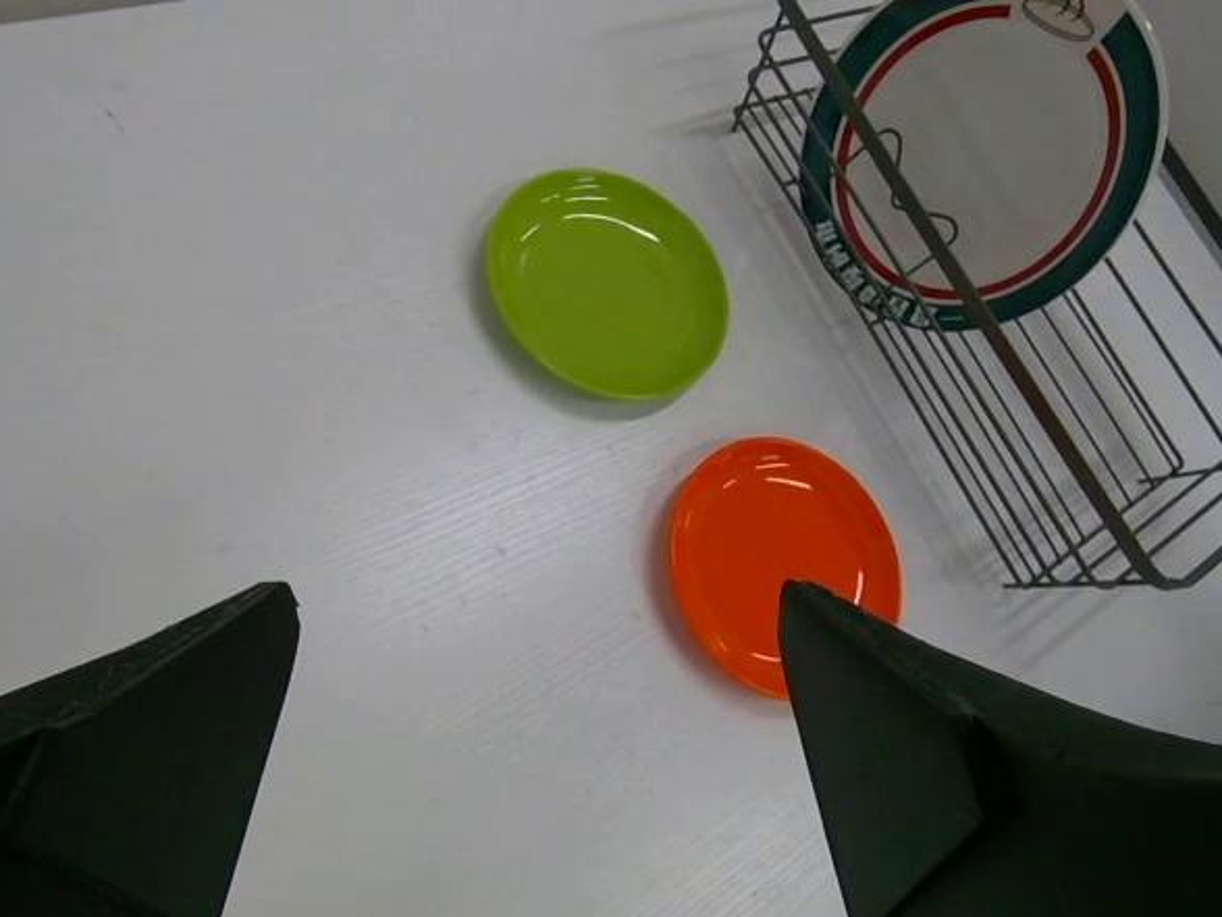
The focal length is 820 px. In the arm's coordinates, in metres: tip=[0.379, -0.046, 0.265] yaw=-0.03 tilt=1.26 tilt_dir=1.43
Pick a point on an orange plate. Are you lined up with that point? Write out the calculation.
Orange plate: at (772, 514)
Going straight down, the gripper lands at: (382, 726)
Gap right in the picture ≈ 0.212 m
Gap up in the picture ≈ 0.123 m
Picture right, in the arm's axes = (cos(yaw), sin(yaw)) = (cos(-0.03), sin(-0.03)) = (1.000, -0.030)
Picture up, in the arm's axes = (-sin(yaw), cos(yaw)) = (0.030, 1.000)
Move = gap right × picture right + gap up × picture up = 0.212 × (1.000, -0.030) + 0.123 × (0.030, 1.000) = (0.216, 0.117) m
Goal = tip + move = (0.379, -0.046) + (0.216, 0.117) = (0.595, 0.071) m
Length of the move = √(0.216² + 0.117²) = 0.246 m
Lined up (within 0.02 m)? 0.246 ≥ 0.02, so no
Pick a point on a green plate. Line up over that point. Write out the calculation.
Green plate: at (605, 279)
Going straight down, the gripper lands at: (382, 726)
Gap right in the picture ≈ 0.110 m
Gap up in the picture ≈ 0.257 m
Picture right, in the arm's axes = (cos(yaw), sin(yaw)) = (cos(-0.03), sin(-0.03)) = (1.000, -0.030)
Picture up, in the arm's axes = (-sin(yaw), cos(yaw)) = (0.030, 1.000)
Move = gap right × picture right + gap up × picture up = 0.110 × (1.000, -0.030) + 0.257 × (0.030, 1.000) = (0.118, 0.254) m
Goal = tip + move = (0.379, -0.046) + (0.118, 0.254) = (0.497, 0.208) m
Length of the move = √(0.118² + 0.254²) = 0.280 m
Already lined up (within 0.02 m)? 0.280 ≥ 0.02, so no
